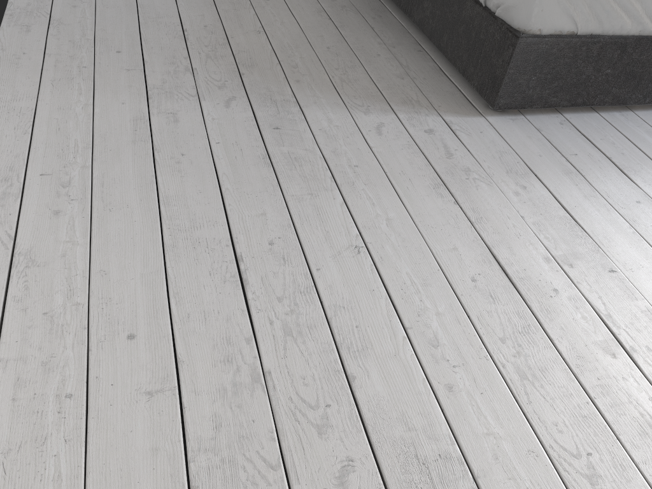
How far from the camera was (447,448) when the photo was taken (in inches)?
44.0

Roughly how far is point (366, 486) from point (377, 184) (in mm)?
943

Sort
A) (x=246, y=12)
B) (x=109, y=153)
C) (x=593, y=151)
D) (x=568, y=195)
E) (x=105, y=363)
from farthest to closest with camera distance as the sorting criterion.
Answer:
1. (x=246, y=12)
2. (x=593, y=151)
3. (x=568, y=195)
4. (x=109, y=153)
5. (x=105, y=363)

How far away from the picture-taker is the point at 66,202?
1507 mm

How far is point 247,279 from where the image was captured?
1380 millimetres

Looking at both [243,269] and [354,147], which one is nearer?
[243,269]

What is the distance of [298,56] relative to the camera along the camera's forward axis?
7.64ft

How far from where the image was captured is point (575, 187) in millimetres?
1864

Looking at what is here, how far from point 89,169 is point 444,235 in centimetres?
103

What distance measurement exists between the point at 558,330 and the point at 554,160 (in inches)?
31.7

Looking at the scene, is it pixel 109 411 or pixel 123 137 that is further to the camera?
pixel 123 137

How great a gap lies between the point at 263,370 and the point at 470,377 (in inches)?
17.9

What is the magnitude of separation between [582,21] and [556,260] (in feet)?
3.06

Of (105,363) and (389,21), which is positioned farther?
(389,21)

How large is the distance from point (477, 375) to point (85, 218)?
3.45ft

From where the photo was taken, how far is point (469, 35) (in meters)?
2.22

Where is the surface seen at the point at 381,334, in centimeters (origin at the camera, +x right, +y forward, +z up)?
(13, 131, -21)

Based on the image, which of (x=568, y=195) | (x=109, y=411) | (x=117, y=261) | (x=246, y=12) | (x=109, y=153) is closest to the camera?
(x=109, y=411)

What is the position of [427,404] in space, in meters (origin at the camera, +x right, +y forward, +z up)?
(0.21, 1.18, -0.34)

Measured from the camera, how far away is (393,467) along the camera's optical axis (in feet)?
3.52

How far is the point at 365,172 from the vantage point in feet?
5.83

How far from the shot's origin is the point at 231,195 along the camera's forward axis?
1.61m

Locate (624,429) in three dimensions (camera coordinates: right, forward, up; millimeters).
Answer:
(635, 1199, -397)
